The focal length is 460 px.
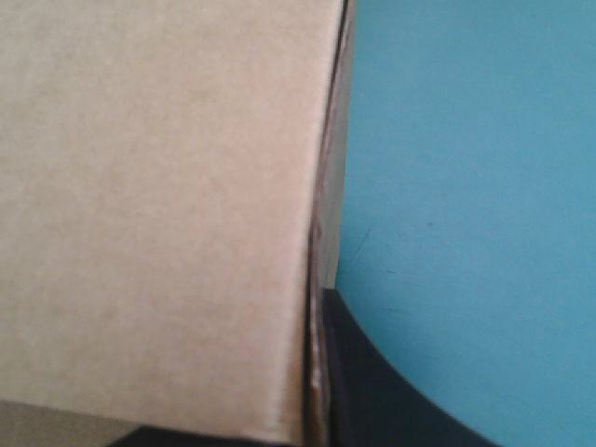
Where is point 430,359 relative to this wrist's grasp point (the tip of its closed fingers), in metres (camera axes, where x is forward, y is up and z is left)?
(0.136, -0.056, -0.073)

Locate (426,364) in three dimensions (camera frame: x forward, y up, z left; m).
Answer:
(0.258, -0.091, -0.072)

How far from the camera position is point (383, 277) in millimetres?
271

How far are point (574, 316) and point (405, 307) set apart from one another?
0.291 ft

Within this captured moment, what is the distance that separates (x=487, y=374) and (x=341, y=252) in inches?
4.04

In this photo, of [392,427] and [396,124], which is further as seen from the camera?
[396,124]

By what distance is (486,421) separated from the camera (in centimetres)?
24.8

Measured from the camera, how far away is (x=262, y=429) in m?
0.062

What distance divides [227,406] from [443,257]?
221mm

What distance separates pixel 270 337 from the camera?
71 millimetres

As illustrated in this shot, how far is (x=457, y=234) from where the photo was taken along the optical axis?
0.885ft

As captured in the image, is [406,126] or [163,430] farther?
[406,126]

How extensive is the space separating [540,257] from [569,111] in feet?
0.291

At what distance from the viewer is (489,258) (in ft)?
0.867

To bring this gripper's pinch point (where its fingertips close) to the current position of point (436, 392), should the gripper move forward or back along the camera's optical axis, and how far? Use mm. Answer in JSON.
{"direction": "forward", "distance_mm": 132}

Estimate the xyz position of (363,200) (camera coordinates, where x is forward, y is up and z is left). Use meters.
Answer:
(0.282, 0.001, -0.041)

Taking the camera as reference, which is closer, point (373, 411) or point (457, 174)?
point (373, 411)

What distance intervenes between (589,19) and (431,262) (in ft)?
0.581

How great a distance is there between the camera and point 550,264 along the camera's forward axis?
259 mm

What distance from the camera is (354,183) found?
285 millimetres

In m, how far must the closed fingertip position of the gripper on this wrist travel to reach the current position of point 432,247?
0.168

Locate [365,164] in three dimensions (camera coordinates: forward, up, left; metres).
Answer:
(0.287, 0.023, -0.043)

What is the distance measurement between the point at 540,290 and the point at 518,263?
18 mm

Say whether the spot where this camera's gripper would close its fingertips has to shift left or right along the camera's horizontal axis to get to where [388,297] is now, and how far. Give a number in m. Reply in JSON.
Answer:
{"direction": "right", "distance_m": 0.052}

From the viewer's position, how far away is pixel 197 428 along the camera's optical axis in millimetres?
62
